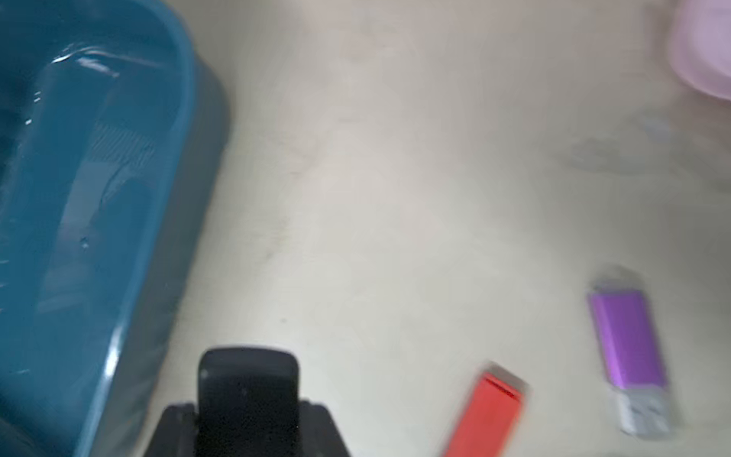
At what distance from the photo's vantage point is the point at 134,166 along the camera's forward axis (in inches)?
10.64

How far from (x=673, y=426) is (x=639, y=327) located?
0.03 meters

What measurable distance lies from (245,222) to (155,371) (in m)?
0.08

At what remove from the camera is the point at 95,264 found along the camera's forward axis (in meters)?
0.27

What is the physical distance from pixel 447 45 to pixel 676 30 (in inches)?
3.36

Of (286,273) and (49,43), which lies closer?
(286,273)

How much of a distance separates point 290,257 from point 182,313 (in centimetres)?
6.5

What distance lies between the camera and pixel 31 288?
0.28 metres

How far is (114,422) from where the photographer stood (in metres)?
0.22

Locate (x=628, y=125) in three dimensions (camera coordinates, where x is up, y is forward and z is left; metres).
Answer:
(0.041, 0.237, -0.103)

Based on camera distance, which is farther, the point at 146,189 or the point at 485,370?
the point at 146,189

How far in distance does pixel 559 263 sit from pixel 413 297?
2.35 inches

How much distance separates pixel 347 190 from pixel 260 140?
5.2cm

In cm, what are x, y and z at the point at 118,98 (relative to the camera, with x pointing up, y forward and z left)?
(7.1, 27.5, 14.5)

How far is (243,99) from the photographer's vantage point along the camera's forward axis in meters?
0.26

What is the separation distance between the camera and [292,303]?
25.5cm

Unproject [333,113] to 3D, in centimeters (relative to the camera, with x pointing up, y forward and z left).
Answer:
(5.4, 25.7, 1.7)

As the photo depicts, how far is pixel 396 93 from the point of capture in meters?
0.25

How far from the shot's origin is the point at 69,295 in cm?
27.2

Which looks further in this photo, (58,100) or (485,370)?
(58,100)

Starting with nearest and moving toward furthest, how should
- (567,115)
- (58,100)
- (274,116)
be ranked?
(567,115) < (274,116) < (58,100)

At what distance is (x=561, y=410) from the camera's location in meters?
0.24

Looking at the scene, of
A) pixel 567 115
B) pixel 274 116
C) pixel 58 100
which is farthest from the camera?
pixel 58 100
